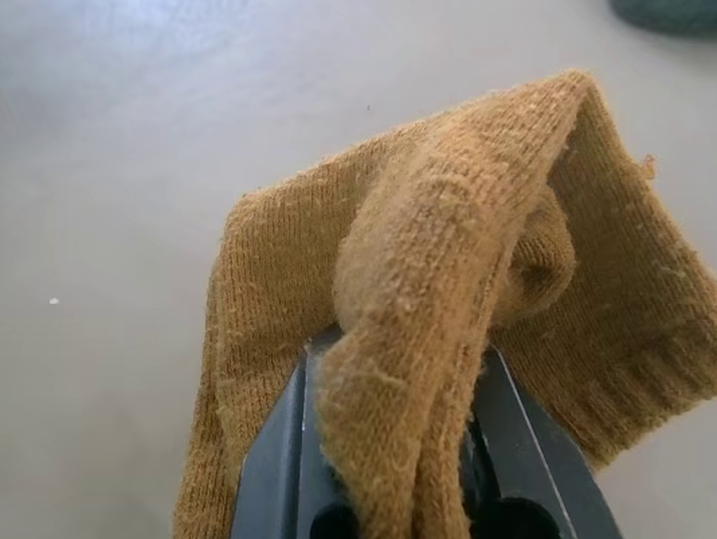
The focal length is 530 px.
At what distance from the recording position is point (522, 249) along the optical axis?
0.272ft

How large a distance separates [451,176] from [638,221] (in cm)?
3.8

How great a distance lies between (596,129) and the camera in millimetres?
82

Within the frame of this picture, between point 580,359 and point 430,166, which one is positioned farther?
point 580,359

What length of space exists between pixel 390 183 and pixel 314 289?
2.7cm

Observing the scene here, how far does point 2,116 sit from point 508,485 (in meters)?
0.246

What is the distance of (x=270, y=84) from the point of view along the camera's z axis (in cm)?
20.4

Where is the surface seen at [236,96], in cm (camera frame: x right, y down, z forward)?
(-4.7, -6.7, 20.3)

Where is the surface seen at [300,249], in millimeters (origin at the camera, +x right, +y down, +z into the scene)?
(-12, -4, 106)

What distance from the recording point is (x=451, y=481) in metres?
0.058

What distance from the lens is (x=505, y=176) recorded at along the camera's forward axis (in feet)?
0.213

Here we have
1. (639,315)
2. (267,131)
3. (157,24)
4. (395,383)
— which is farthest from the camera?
(157,24)

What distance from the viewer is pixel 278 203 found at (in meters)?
0.107

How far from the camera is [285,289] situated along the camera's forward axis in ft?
0.343

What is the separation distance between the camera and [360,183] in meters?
0.104

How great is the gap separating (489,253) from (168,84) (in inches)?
7.49

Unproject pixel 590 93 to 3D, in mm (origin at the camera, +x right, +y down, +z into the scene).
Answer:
(34, -26, 80)

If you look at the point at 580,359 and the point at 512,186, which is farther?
the point at 580,359

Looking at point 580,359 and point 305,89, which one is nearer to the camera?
point 580,359

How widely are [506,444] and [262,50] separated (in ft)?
0.648

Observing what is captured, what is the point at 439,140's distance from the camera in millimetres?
73

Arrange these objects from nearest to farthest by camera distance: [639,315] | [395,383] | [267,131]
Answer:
[395,383], [639,315], [267,131]

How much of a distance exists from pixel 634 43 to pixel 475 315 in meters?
0.180
